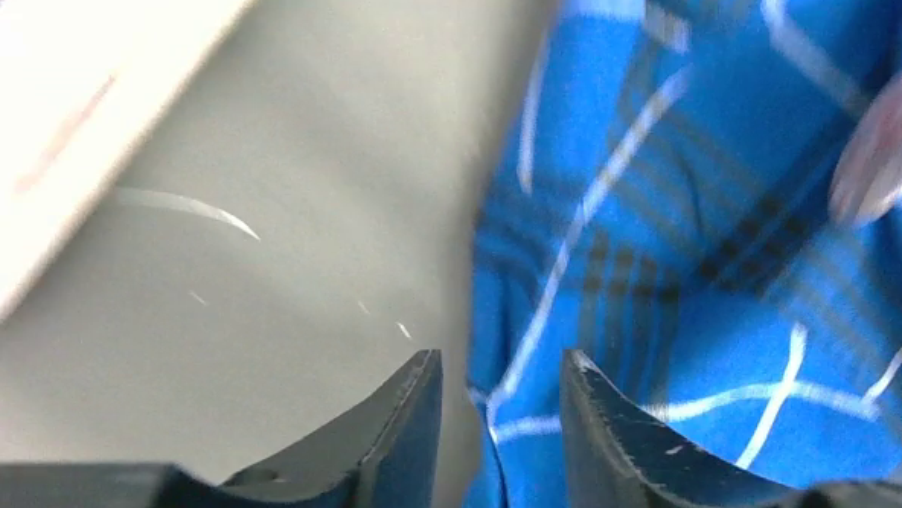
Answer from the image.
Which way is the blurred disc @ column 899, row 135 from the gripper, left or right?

right

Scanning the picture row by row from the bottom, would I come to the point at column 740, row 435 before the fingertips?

yes

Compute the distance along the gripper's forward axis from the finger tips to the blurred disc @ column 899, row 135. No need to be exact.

6 centimeters

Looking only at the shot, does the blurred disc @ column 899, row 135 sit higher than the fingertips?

yes

